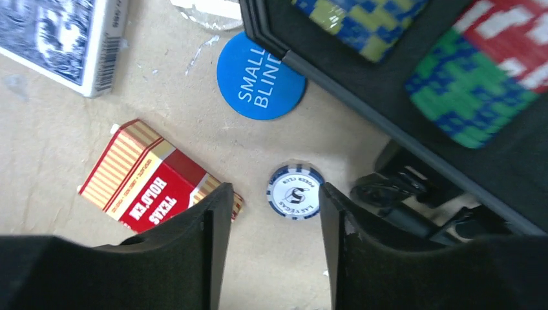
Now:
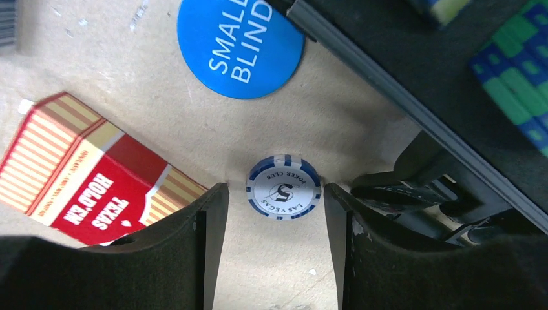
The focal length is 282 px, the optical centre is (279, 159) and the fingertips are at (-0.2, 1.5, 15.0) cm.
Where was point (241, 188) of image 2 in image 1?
[263, 191]
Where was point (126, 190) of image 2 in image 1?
[175, 190]
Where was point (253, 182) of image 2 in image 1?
[272, 186]
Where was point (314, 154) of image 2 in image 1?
[320, 162]
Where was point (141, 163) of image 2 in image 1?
[187, 170]
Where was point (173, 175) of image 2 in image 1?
[210, 180]
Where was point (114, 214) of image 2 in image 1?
[165, 210]
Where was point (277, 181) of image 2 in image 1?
[291, 185]
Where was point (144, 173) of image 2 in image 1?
[189, 177]
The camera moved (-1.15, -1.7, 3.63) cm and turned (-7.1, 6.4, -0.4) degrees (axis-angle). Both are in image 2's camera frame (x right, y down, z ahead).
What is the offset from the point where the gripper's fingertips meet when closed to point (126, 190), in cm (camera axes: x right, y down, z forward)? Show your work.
Match in image 1: (175, 190)
Lens distortion: small
With the camera's turn undone = (175, 190) rotated by (7.1, -6.4, 0.4) degrees = (138, 155)
Disparity in y = 155 - 190 = -35 px
Pixels from centre = 155 - 159 = -4 px
Depth = (focal length * move down - pixels from centre * move ahead) / disparity = (282 * (-1.7) - (-4) * 3.63) / (-35) = (-479.4 - (-14.52)) / (-35) = -464.88 / (-35) = 13.3 cm
Right of the camera = (x - centre x) * depth / focal length = (126 - 279) * 13.3 / 282 = -7.2 cm
Down from the camera = (y - centre y) * depth / focal length = (190 - 159) * 13.3 / 282 = 1.5 cm
From the fingertips = (right, down, depth) - fingertips = (-7.2, 1.5, 13.3) - (-0.2, 1.5, 15.0) = (-7.0, 0.0, -1.7) cm
If I closed now, would that point be between the fingertips? no
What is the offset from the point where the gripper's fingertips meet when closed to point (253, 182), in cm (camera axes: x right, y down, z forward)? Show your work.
Match in image 1: (272, 186)
Lens distortion: small
With the camera's turn undone = (272, 186) rotated by (7.1, -6.4, 0.4) degrees = (240, 151)
Disparity in y = 151 - 182 = -31 px
Pixels from centre = 151 - 159 = -8 px
Depth = (focal length * move down - pixels from centre * move ahead) / disparity = (282 * (-1.7) - (-8) * 3.63) / (-31) = (-479.4 - (-29.04)) / (-31) = -450.36 / (-31) = 14.5 cm
Right of the camera = (x - centre x) * depth / focal length = (253 - 279) * 14.5 / 282 = -1.3 cm
Down from the camera = (y - centre y) * depth / focal length = (182 - 159) * 14.5 / 282 = 1.2 cm
From the fingertips = (right, down, depth) - fingertips = (-1.3, 1.2, 14.5) - (-0.2, 1.5, 15.0) = (-1.1, -0.3, -0.5) cm
If I closed now, would that point be between the fingertips? yes
